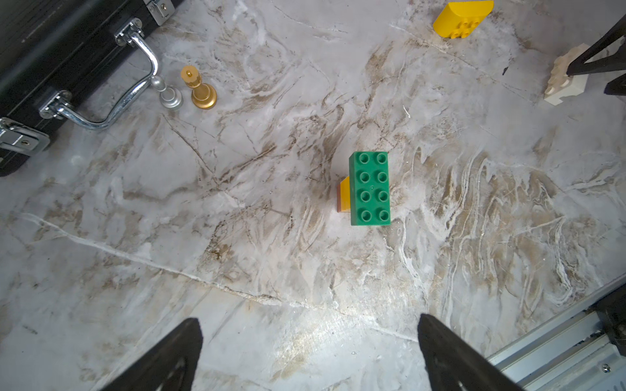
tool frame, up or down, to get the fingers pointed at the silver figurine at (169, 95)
Up.
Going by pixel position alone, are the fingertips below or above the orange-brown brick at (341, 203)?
Below.
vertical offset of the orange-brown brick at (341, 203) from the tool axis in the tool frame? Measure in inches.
1.0 in down.
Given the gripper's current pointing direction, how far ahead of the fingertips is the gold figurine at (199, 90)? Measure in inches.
8.3 in.
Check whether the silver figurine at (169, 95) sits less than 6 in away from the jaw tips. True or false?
False.
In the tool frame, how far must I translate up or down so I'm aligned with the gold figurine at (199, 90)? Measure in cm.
8.3 cm up.
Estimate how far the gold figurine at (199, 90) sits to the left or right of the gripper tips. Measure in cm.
12.2 cm to the left.
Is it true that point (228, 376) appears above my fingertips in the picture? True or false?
False.
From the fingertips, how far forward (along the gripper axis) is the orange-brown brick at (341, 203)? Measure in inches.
6.3 in.
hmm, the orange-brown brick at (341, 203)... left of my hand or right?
Right.
